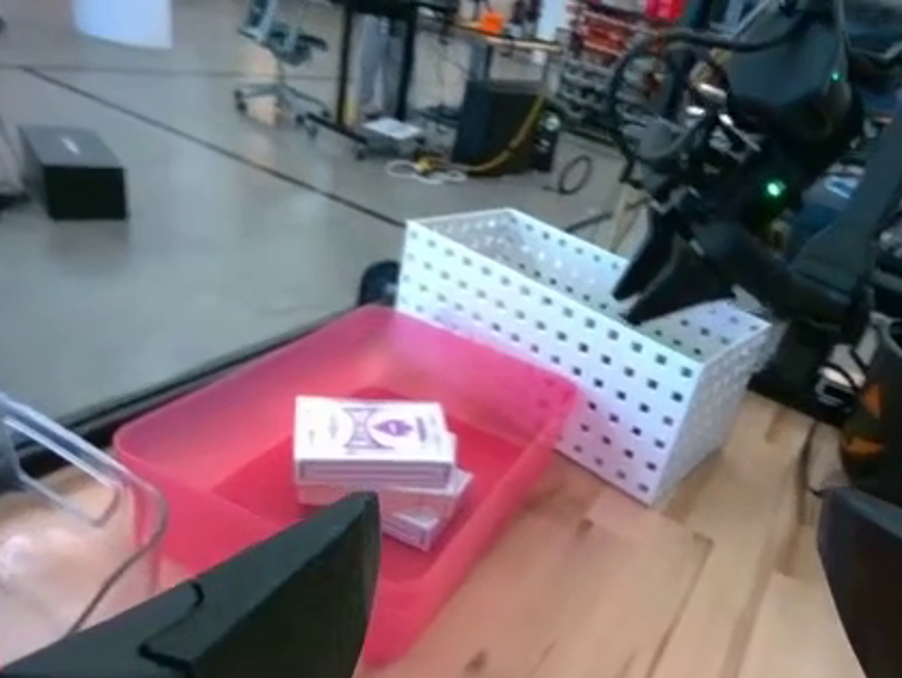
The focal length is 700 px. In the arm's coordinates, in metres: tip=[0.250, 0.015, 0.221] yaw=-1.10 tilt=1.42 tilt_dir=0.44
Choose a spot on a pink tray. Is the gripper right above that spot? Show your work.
Pink tray: pixel (208, 445)
Where the gripper would land: below the picture
Gap right in the picture ≈ -0.174 m
Gap up in the picture ≈ 0.274 m
Picture right, in the arm's axes = (cos(yaw), sin(yaw)) = (cos(-1.10), sin(-1.10)) = (0.454, -0.891)
Picture up, in the arm's axes = (-sin(yaw), cos(yaw)) = (0.891, 0.454)
Move = gap right × picture right + gap up × picture up = -0.174 × (0.454, -0.891) + 0.274 × (0.891, 0.454) = (0.165, 0.279) m
New position = tip + move = (0.250, 0.015) + (0.165, 0.279) = (0.415, 0.294) m
Distance to move = √(0.165² + 0.279²) = 0.324 m
Lined up (within 0.02 m)? 0.324 ≥ 0.02, so no
